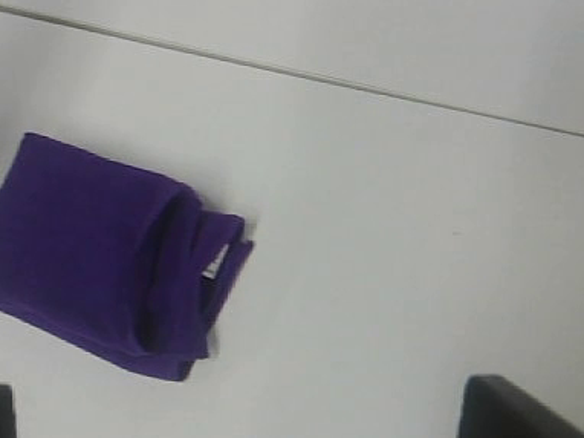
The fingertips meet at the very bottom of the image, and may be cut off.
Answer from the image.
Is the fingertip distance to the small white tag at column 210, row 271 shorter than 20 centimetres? No.
